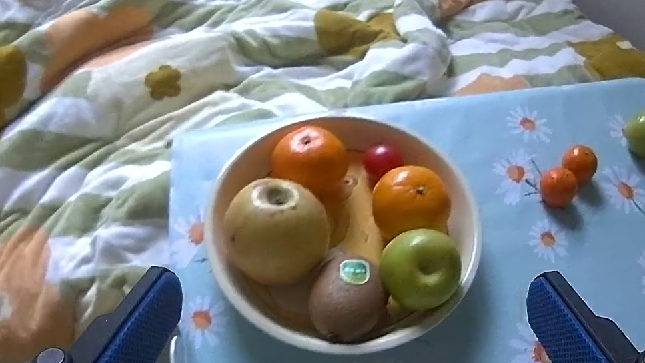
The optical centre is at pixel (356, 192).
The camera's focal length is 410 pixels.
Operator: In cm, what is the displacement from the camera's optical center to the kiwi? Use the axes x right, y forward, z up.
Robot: (-0.6, 23.3, -9.0)
